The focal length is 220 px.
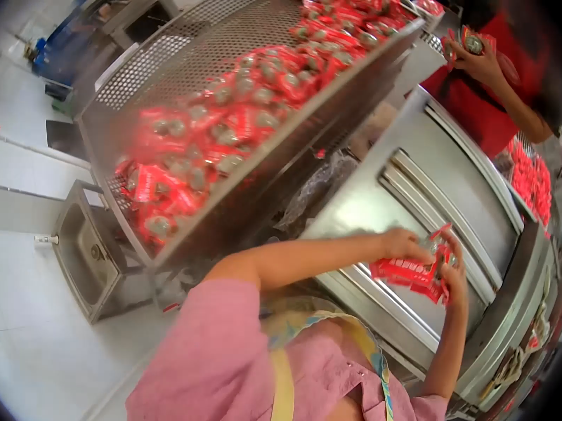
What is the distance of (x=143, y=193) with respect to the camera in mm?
422

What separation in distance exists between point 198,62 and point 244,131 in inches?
17.25

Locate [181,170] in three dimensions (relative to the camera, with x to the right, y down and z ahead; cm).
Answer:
(-21.9, -8.9, 43.7)

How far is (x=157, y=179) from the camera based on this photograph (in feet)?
1.45

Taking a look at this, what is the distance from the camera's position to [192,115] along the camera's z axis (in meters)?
0.45

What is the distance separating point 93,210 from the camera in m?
0.67

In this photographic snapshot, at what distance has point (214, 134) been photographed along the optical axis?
0.46 metres

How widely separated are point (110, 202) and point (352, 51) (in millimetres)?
712

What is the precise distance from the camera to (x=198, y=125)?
0.45m

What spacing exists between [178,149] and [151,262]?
26.4 centimetres

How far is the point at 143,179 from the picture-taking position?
0.42 m

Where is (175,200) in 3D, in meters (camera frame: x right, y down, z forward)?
(-0.222, -0.021, 0.418)

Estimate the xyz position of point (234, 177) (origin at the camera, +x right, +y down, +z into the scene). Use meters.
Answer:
(-0.081, -0.059, 0.374)

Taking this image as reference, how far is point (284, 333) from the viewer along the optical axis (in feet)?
0.81

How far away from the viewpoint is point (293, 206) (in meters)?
1.27
